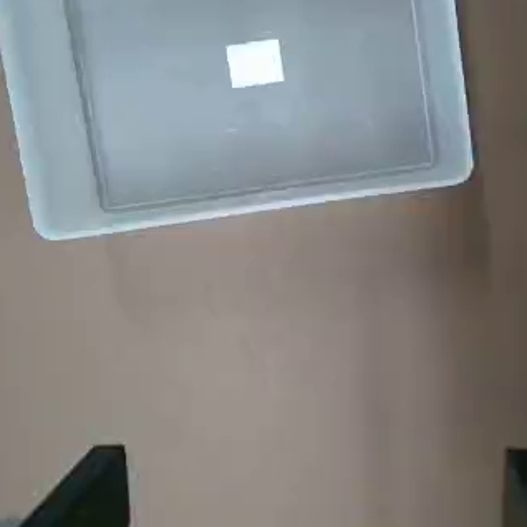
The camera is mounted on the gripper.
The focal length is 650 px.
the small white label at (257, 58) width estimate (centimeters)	4.6
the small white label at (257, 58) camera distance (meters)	0.553
